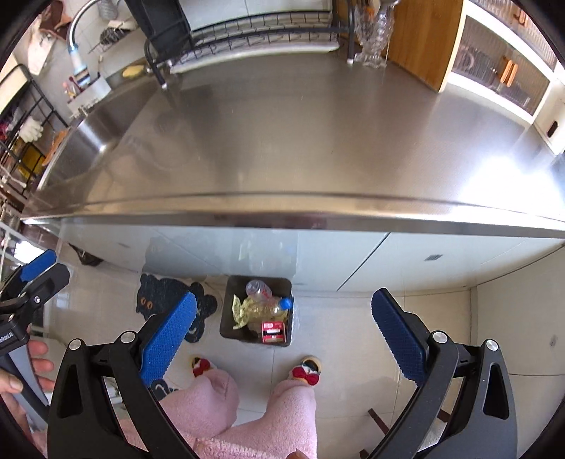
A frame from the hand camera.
what is distance of the spot at pixel (259, 95) to the camera
Use millimeters. No need to be exact. Digits only.
281
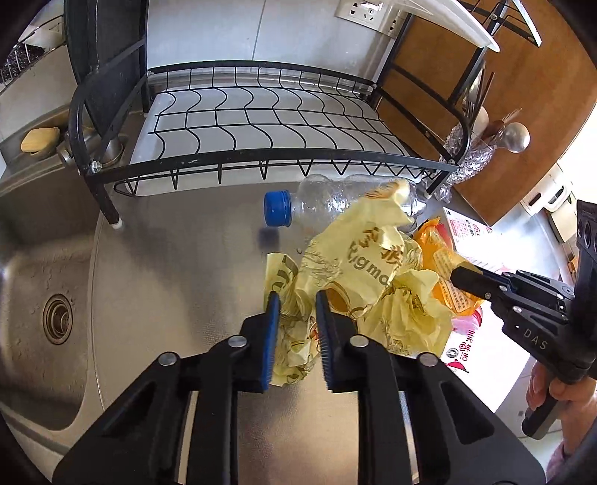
what is distance of the spot at pixel (155, 300) to the camera
Use millimeters. No need to be exact. Digits only.
153
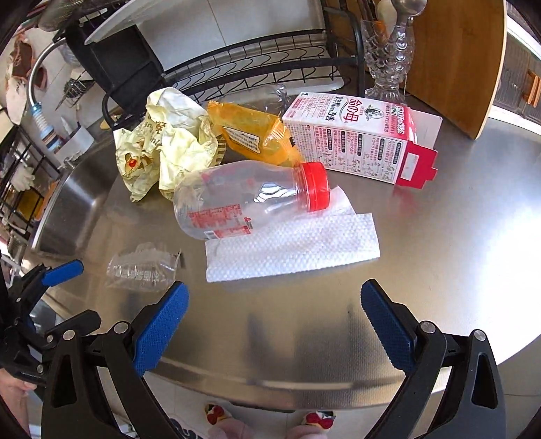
what is distance of the spot at pixel (151, 373) to the camera
Use millimeters. No need to be exact. Digits only.
138
